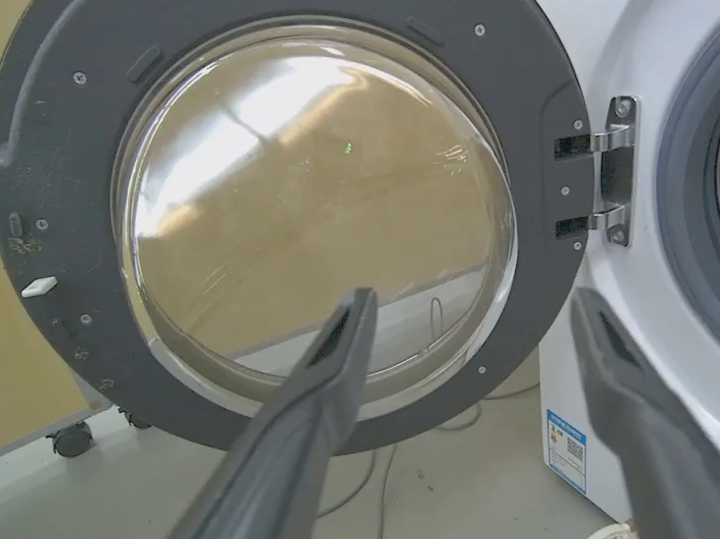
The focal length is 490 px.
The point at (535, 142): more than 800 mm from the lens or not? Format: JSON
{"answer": false}
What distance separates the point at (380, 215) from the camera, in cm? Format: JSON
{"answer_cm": 36.2}
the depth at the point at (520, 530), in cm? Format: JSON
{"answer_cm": 63.1}
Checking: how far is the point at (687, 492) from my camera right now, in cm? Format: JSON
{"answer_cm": 5.7}
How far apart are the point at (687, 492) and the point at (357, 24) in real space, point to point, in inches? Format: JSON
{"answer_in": 13.8}
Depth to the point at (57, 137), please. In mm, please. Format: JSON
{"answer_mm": 365}
